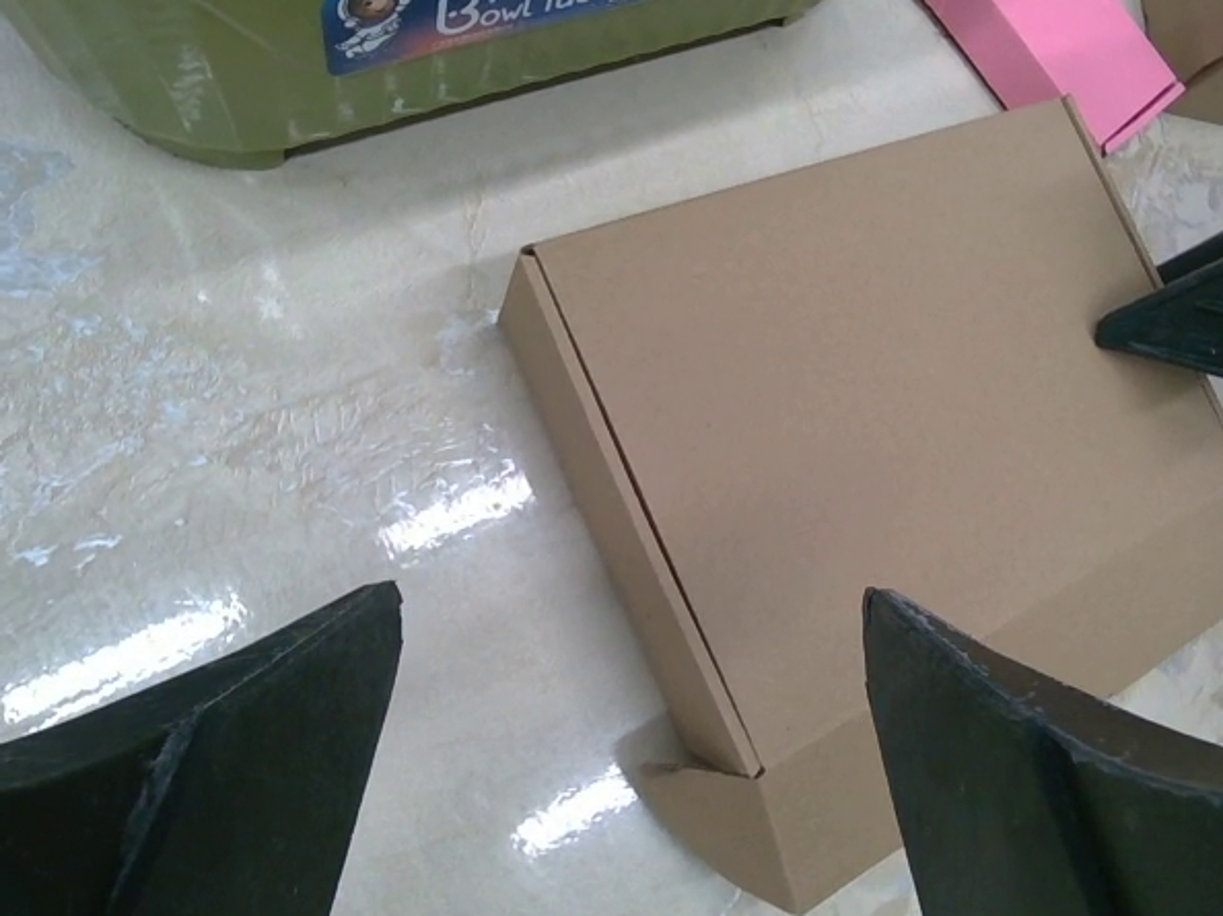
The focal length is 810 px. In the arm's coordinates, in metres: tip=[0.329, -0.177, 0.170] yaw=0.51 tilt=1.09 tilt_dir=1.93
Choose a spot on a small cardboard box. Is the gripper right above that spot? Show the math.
Small cardboard box: at (820, 381)
Going straight down, the gripper lands at: (523, 628)
Offset right in the picture ~ 0.091 m
Offset up in the picture ~ 0.083 m
Picture right, in the arm's axes = (cos(yaw), sin(yaw)) = (cos(0.51), sin(0.51)) = (0.873, 0.488)
Picture up, in the arm's axes = (-sin(yaw), cos(yaw)) = (-0.488, 0.873)
Move = offset right * picture right + offset up * picture up = 0.091 * (0.873, 0.488) + 0.083 * (-0.488, 0.873) = (0.039, 0.117) m
Target = tip + move = (0.329, -0.177) + (0.039, 0.117) = (0.368, -0.060) m
Distance to move = sqrt(0.039**2 + 0.117**2) = 0.123 m
Lined up (within 0.02 m)? 0.123 >= 0.02, so no
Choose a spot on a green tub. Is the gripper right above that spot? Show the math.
Green tub: at (235, 66)
Going straight down, the gripper lands at: (523, 628)
Offset right in the picture ~ -0.098 m
Offset up in the picture ~ 0.151 m
Picture right, in the arm's axes = (cos(yaw), sin(yaw)) = (cos(0.51), sin(0.51)) = (0.873, 0.488)
Picture up, in the arm's axes = (-sin(yaw), cos(yaw)) = (-0.488, 0.873)
Move = offset right * picture right + offset up * picture up = -0.098 * (0.873, 0.488) + 0.151 * (-0.488, 0.873) = (-0.159, 0.084) m
Target = tip + move = (0.329, -0.177) + (-0.159, 0.084) = (0.170, -0.093) m
Distance to move = sqrt((-0.159)**2 + 0.084**2) = 0.180 m
Lined up (within 0.02 m)? 0.180 >= 0.02, so no
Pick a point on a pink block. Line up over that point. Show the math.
Pink block: at (1044, 31)
Going straight down, the gripper lands at: (523, 628)
Offset right in the picture ~ 0.243 m
Offset up in the picture ~ 0.296 m
Picture right, in the arm's axes = (cos(yaw), sin(yaw)) = (cos(0.51), sin(0.51)) = (0.873, 0.488)
Picture up, in the arm's axes = (-sin(yaw), cos(yaw)) = (-0.488, 0.873)
Move = offset right * picture right + offset up * picture up = 0.243 * (0.873, 0.488) + 0.296 * (-0.488, 0.873) = (0.068, 0.377) m
Target = tip + move = (0.329, -0.177) + (0.068, 0.377) = (0.397, 0.200) m
Distance to move = sqrt(0.068**2 + 0.377**2) = 0.383 m
Already lined up (within 0.02 m)? 0.383 >= 0.02, so no
